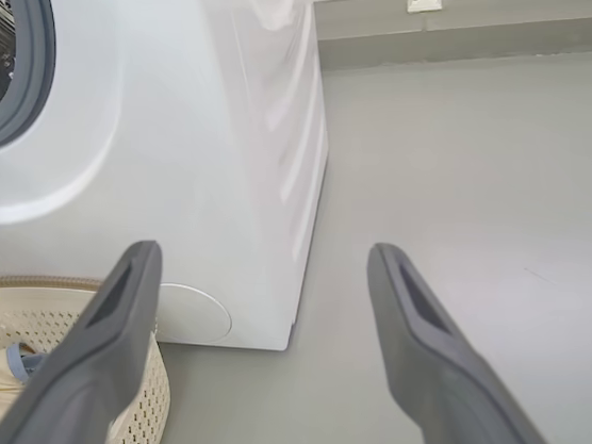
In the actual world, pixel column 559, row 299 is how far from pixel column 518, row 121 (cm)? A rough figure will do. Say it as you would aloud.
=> thirty-seven centimetres
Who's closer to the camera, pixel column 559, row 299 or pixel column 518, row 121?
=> pixel column 559, row 299
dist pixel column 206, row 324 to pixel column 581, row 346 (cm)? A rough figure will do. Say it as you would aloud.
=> thirty-nine centimetres
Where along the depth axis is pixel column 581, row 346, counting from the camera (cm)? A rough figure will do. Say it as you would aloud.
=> fifty-seven centimetres
